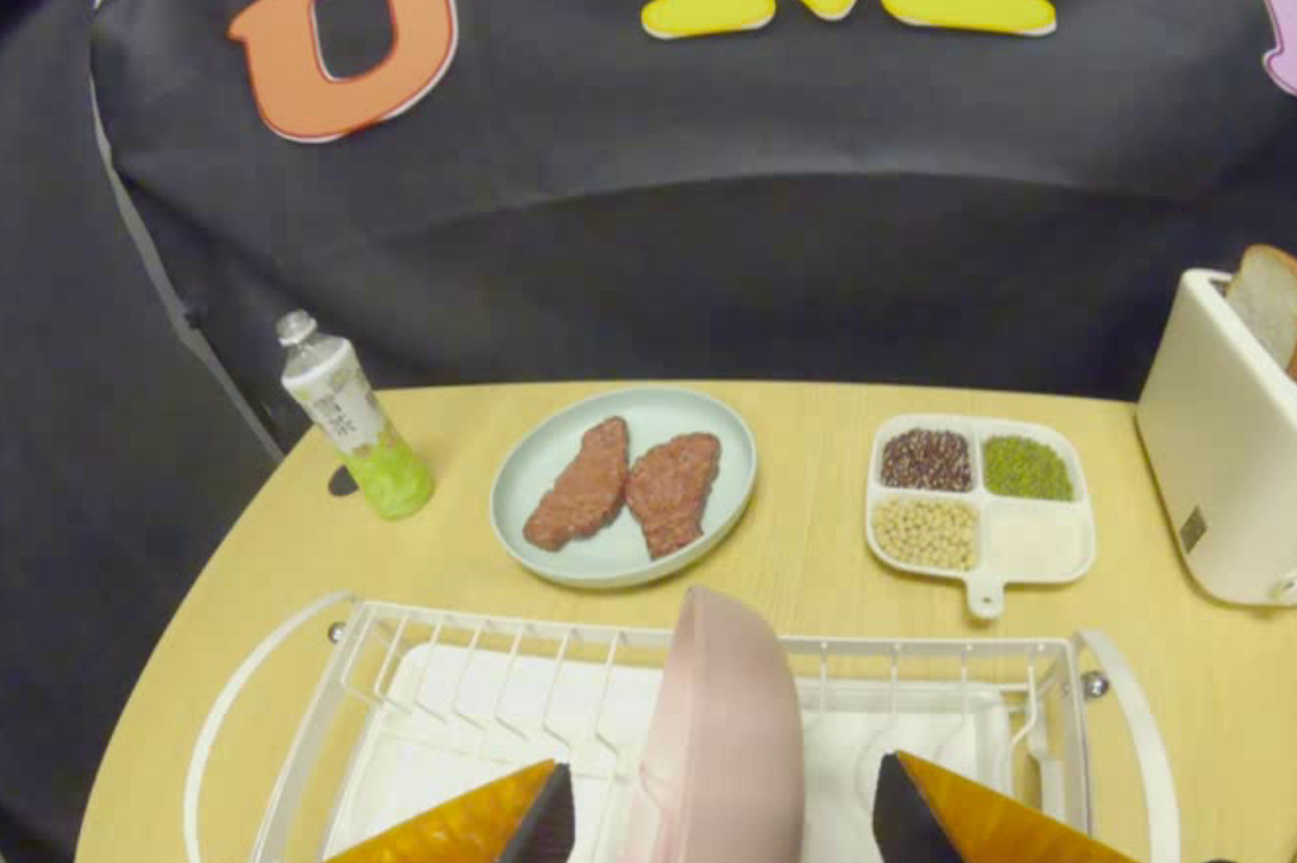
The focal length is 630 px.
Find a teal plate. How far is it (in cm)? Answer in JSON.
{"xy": [601, 561], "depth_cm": 44.0}
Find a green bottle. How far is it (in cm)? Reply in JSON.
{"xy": [322, 369], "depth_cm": 37.5}
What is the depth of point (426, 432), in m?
0.611
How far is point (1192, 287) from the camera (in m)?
0.321
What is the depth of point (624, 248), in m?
0.539
